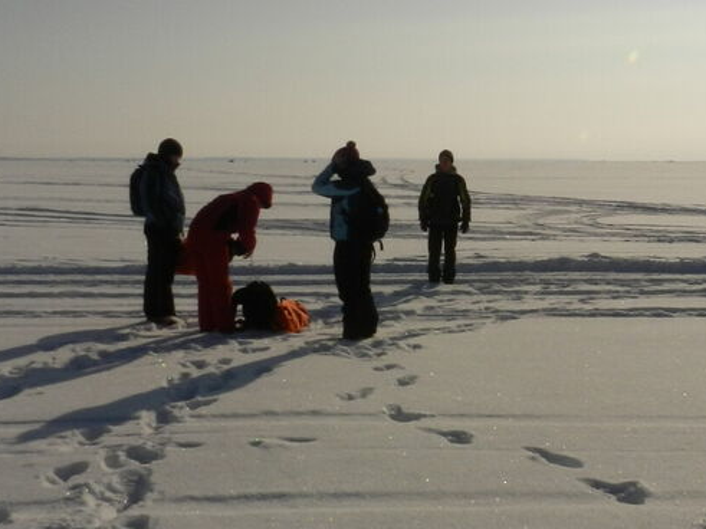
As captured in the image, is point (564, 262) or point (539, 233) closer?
point (564, 262)

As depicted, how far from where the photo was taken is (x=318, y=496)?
404 cm

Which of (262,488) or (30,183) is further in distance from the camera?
(30,183)

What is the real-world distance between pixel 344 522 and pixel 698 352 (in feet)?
12.3

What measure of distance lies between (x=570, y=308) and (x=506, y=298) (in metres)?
0.78

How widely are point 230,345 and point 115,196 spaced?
81.4ft

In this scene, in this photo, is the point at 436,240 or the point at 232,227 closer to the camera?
the point at 232,227

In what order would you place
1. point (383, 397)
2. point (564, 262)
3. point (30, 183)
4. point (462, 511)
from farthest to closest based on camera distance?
point (30, 183)
point (564, 262)
point (383, 397)
point (462, 511)

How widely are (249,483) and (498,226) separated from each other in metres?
14.9

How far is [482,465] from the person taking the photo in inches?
172

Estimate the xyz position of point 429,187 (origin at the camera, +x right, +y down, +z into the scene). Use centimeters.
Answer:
(76, -76, 1078)

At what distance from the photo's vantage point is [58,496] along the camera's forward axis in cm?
411

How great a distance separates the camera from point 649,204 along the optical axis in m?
26.2

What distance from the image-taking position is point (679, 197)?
1201 inches

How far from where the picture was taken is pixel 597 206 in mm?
25484

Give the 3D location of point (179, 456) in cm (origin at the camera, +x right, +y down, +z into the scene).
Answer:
(-70, 79, 461)

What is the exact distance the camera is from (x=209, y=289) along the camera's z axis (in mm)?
7751

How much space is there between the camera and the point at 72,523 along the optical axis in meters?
3.81

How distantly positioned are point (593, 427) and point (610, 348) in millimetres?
2184

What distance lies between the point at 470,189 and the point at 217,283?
2909 centimetres

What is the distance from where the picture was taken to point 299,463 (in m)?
4.45

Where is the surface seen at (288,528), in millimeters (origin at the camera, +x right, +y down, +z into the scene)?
(-211, 887, 3720)

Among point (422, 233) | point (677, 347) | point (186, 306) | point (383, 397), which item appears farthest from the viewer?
point (422, 233)
